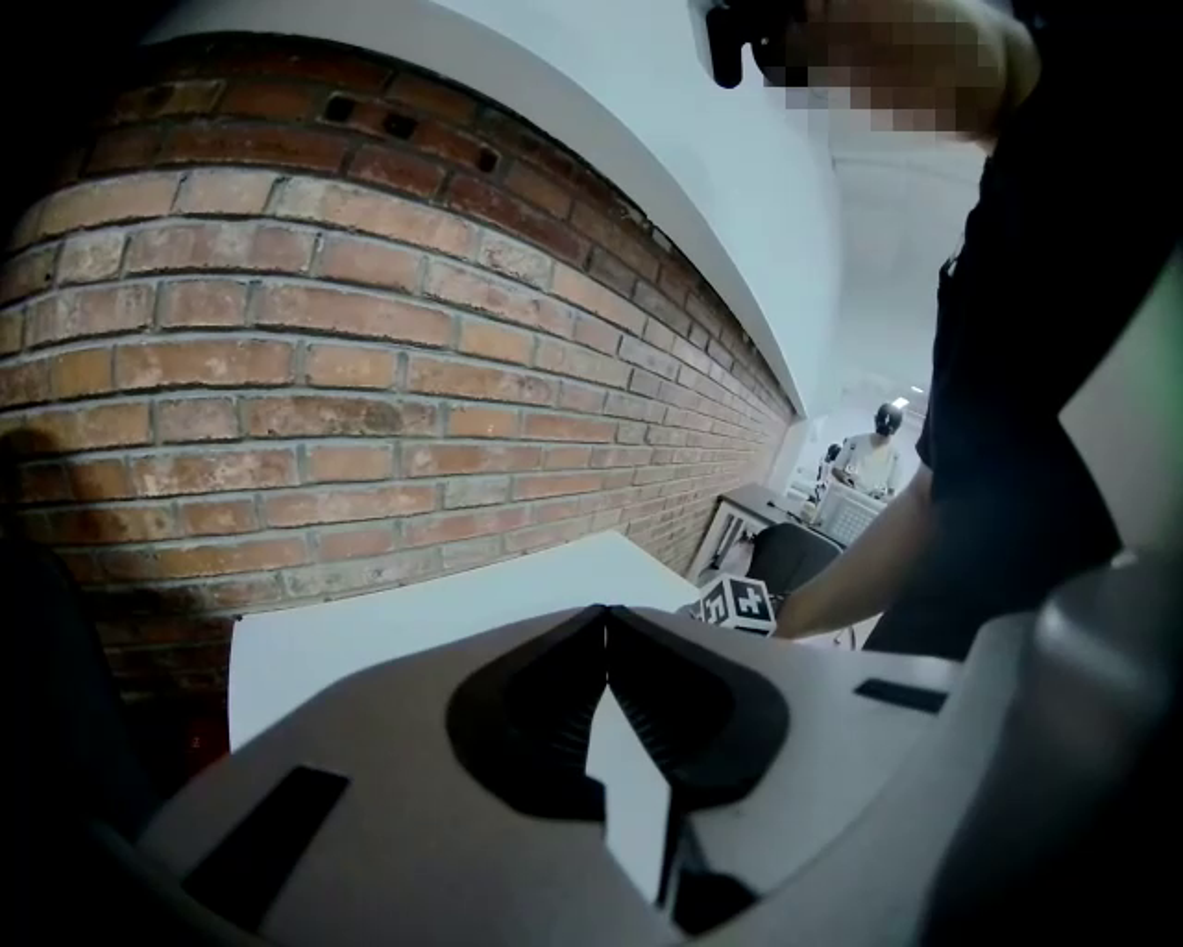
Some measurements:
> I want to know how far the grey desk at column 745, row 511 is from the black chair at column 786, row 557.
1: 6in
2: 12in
2
